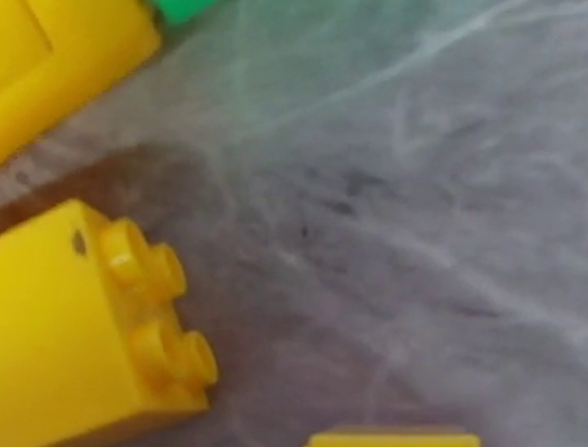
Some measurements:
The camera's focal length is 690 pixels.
With point (20, 273) as zero, what's the depth of point (231, 366)? 2.3 cm
Which one is deeper in the image, point (142, 366) or point (369, 327)? point (369, 327)
Say how far point (20, 273) is from point (520, 2). 10.2 cm
In three-dimensional space, how far apart are point (458, 307) and point (231, 366)? 4.0 cm
